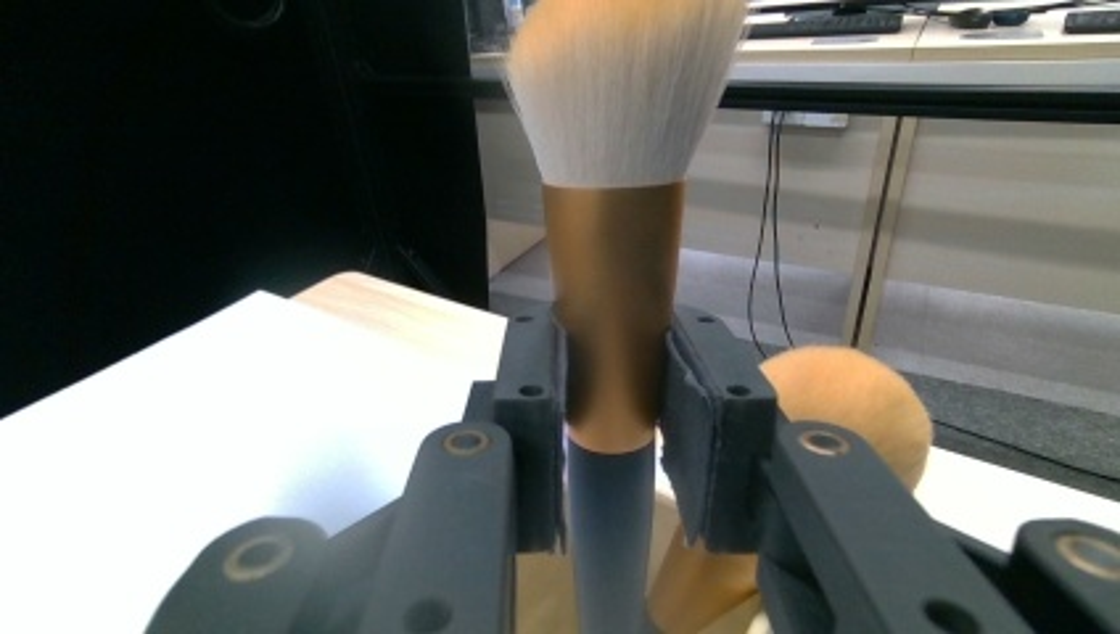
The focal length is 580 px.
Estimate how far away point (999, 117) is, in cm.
74.8
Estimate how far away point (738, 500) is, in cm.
7.2
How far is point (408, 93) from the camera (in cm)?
129.1
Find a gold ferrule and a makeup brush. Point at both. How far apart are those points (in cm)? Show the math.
Gold ferrule: at (611, 225), depth ≈ 7.4 cm
Makeup brush: at (619, 62), depth ≈ 6.8 cm
Offset in the image plane ≈ 1.9 cm
Depth offset = 7.4 - 6.8 = 0.6 cm
Distance = √(offset in the image plane² + depth offset²) = √(1.9² + 0.6²) = 2.0 cm
